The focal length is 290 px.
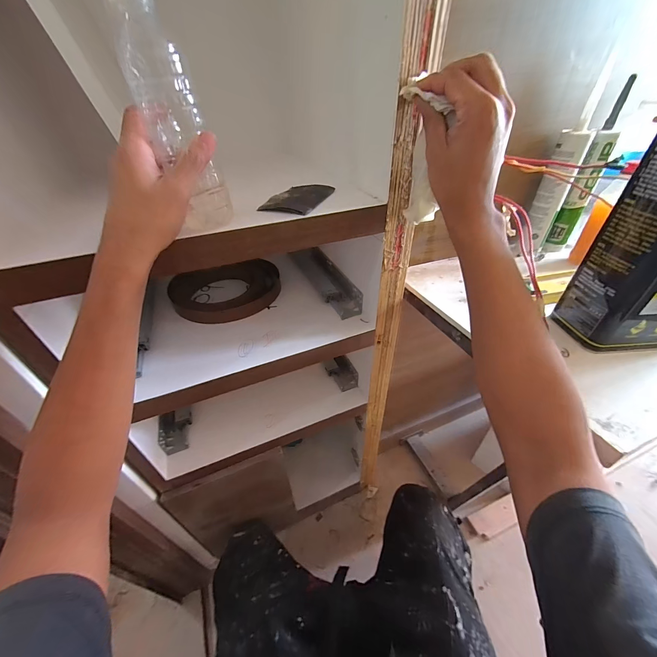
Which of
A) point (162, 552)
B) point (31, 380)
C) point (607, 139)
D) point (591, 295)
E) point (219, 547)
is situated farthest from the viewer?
point (219, 547)

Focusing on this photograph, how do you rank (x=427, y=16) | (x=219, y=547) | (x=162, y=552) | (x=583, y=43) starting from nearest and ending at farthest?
(x=427, y=16) → (x=583, y=43) → (x=162, y=552) → (x=219, y=547)

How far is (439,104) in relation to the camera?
281mm

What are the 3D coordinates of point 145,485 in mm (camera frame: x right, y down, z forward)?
(-326, 279, 514)

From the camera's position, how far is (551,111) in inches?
19.38

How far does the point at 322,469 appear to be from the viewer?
1.10m

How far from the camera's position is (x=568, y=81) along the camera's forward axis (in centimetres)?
47.3

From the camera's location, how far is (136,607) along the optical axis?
77.4cm

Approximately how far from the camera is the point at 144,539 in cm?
55.3

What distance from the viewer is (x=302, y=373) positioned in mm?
712

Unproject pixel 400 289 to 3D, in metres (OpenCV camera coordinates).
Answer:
(0.121, -0.066, 0.486)

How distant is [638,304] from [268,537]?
2.544ft

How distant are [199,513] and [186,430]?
196 millimetres

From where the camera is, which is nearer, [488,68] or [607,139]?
[488,68]

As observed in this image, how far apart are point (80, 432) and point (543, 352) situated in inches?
16.75

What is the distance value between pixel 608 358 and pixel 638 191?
19.6 cm

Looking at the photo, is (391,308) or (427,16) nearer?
(427,16)

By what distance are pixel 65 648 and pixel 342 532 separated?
83.7 cm

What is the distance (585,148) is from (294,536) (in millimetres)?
1146

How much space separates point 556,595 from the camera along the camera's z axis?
0.694 feet

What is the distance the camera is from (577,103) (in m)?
0.49

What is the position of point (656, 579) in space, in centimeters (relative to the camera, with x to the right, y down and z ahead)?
(21.4, 16.4, 18.9)

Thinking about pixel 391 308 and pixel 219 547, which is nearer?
pixel 391 308
